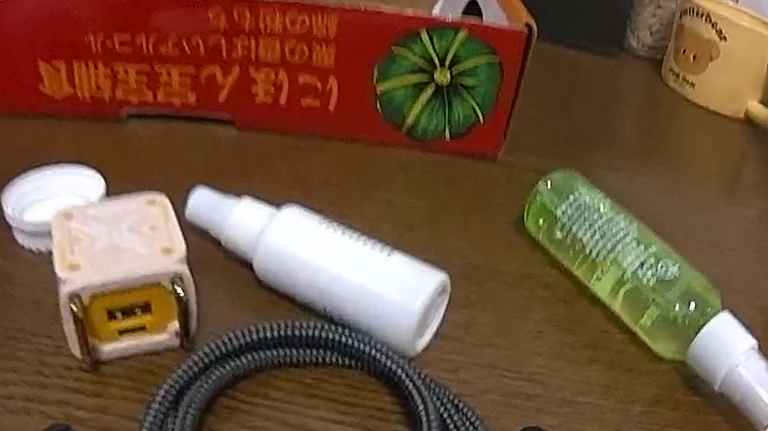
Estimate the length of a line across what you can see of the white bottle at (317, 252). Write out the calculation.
True size ≈ 2.7 cm
Edges: (294, 299), (333, 221)
Apparent size = √((333 − 294)² + (299 − 221)²) = 87 px
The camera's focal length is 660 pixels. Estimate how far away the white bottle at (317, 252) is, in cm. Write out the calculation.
Depth = focal length × true size ÷ apparent size = 660 × 2.7 ÷ 87 = 20.5 cm
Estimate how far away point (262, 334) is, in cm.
18.7
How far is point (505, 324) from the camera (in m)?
0.219
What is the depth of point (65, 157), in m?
0.293
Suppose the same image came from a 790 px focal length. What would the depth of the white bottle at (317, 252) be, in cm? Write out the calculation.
Depth = focal length × true size ÷ apparent size = 790 × 2.7 ÷ 87 = 24.5 cm
